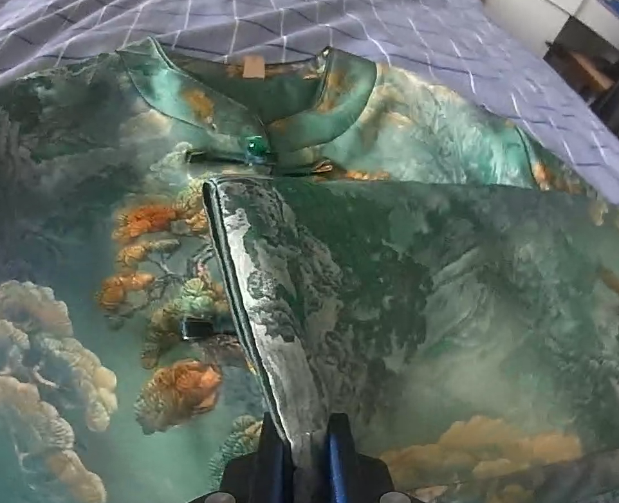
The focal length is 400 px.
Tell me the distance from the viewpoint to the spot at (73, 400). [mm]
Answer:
115 millimeters
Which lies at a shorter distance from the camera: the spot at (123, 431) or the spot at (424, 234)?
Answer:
the spot at (123, 431)
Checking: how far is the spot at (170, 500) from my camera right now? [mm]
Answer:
104 millimeters
